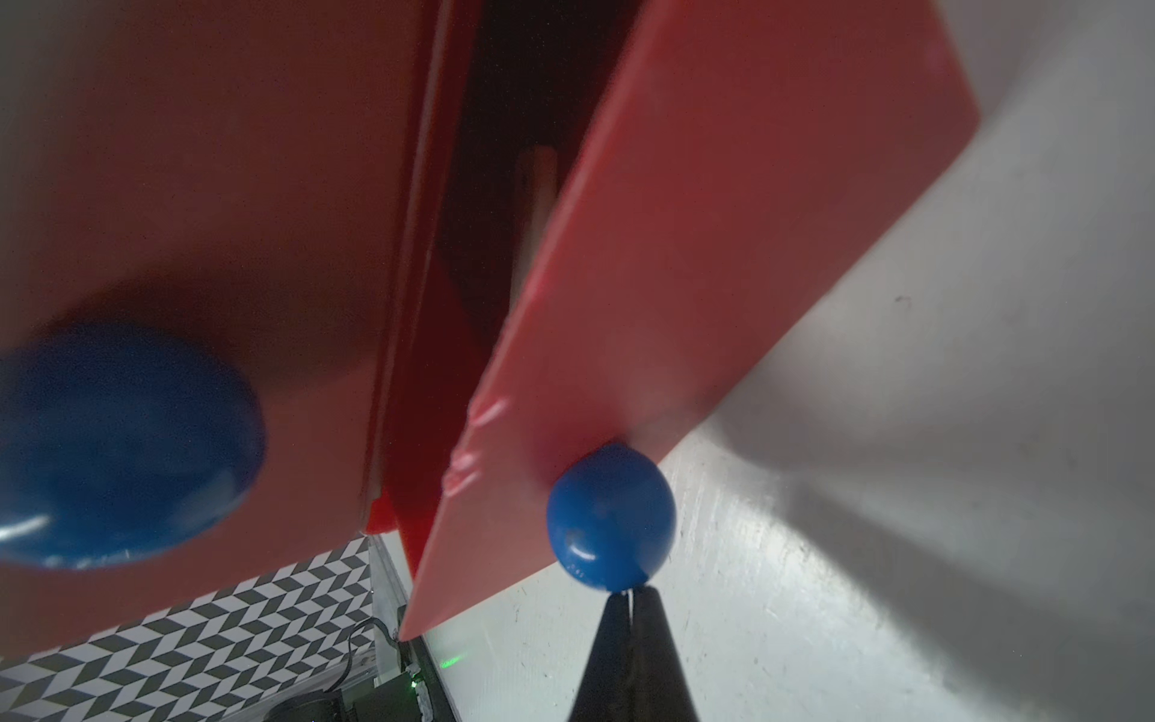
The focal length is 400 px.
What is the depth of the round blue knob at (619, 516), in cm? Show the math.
True size ≈ 2.8 cm
Endpoints: (556, 555), (669, 487)
Size in the image = √((669 − 556)² + (555 − 487)²) = 132 px
Depth = focal length × true size / size in the image = 400 × 2.8 / 132 = 8.5 cm
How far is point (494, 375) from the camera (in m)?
0.060
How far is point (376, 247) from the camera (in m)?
0.067
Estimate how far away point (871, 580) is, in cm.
8.9
